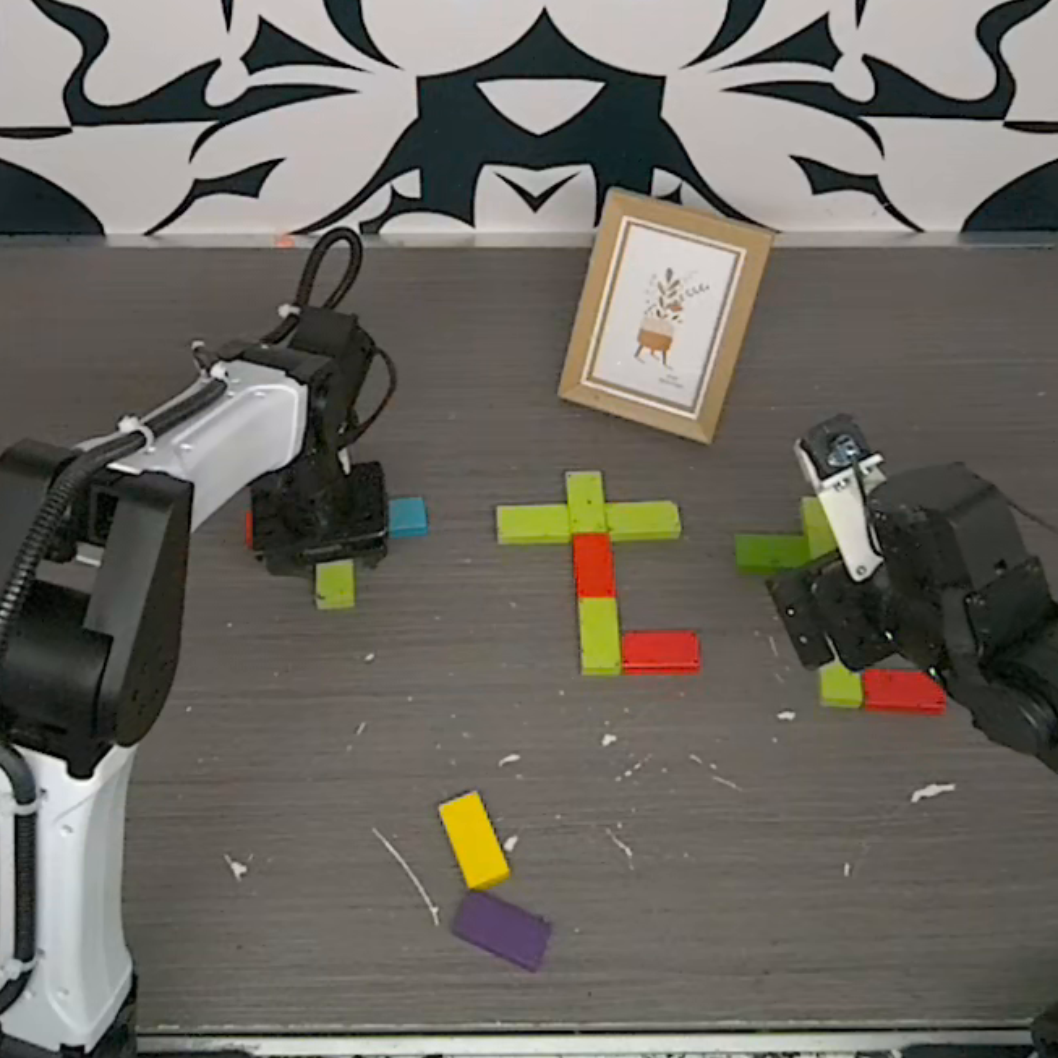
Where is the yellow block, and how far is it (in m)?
(472, 833), 0.859 m
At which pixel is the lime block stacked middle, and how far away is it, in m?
(585, 496), 1.027 m
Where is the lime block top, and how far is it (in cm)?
(530, 524), 101.1 cm
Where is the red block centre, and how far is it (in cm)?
(593, 559), 101.2 cm
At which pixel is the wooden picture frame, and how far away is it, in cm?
(669, 307), 105.5 cm
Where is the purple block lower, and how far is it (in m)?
(494, 922), 0.836 m
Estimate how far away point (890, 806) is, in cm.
88.1
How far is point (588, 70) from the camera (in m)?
1.13
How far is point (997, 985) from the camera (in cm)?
82.6
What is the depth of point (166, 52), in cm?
110.7
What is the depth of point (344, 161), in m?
1.20
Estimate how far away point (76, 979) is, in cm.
62.7
